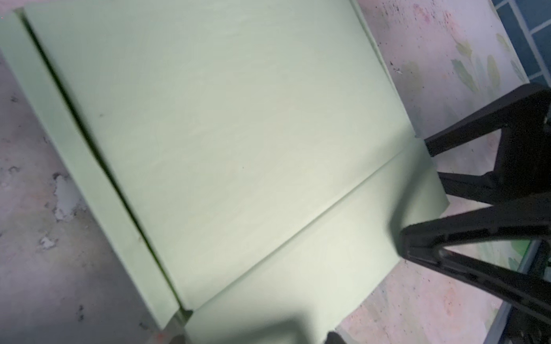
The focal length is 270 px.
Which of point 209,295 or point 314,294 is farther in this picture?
point 314,294

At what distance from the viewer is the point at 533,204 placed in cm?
10.3

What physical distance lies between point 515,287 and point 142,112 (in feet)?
0.516

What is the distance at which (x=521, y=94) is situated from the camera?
155 millimetres

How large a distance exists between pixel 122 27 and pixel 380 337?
20.7 cm

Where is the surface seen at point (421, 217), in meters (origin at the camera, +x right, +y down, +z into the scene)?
(0.078, 0.024, 0.148)

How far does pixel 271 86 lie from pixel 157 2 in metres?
0.052

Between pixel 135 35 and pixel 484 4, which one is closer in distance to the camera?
pixel 135 35

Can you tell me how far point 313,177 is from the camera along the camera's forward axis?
11.7cm

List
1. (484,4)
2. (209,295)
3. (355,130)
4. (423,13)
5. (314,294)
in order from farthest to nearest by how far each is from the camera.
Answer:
(484,4) > (423,13) > (355,130) > (314,294) > (209,295)

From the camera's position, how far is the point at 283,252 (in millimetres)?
101

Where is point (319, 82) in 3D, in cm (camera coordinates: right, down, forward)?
(2.0, -4.0, 13.3)

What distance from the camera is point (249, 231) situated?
3.77 inches

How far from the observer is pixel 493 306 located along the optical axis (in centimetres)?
25.1

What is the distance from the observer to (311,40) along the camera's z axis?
137mm

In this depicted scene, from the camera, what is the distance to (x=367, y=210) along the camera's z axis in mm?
129

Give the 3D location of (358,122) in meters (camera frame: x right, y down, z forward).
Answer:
(0.041, -0.023, 0.139)

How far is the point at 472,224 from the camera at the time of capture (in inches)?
4.32

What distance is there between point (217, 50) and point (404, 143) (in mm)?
109

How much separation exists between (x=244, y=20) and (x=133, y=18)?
0.045 meters

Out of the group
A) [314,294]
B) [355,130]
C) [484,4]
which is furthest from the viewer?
[484,4]
